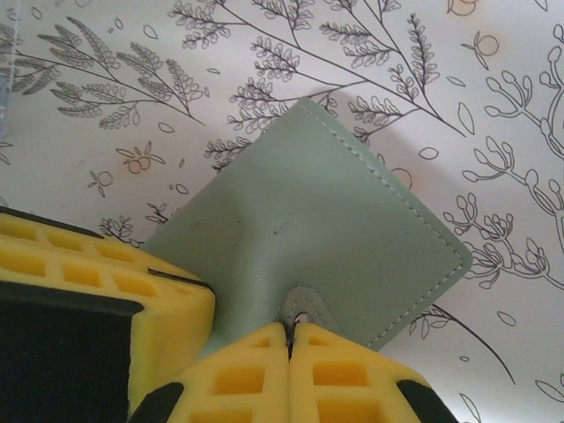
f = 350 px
point column 174, row 376 distance to camera	65 mm.
depth of point column 467, row 203	117 mm.
closer to viewer point column 146, row 132 vs point column 282, row 287	Point column 282, row 287.
